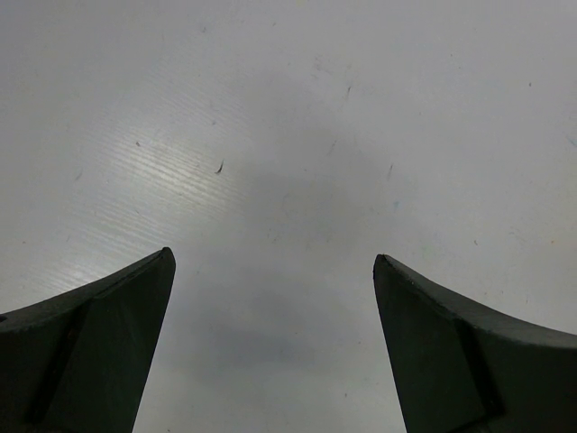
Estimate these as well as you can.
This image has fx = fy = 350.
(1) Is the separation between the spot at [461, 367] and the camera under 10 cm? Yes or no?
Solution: Yes
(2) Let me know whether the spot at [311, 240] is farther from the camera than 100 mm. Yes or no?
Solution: Yes
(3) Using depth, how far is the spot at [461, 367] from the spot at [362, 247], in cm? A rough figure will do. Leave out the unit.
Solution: 27
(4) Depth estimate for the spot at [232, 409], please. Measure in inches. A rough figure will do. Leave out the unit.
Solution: 12
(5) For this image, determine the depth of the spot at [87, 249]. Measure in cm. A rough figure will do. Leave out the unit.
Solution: 28
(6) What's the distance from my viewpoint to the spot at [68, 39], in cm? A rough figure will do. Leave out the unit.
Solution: 28
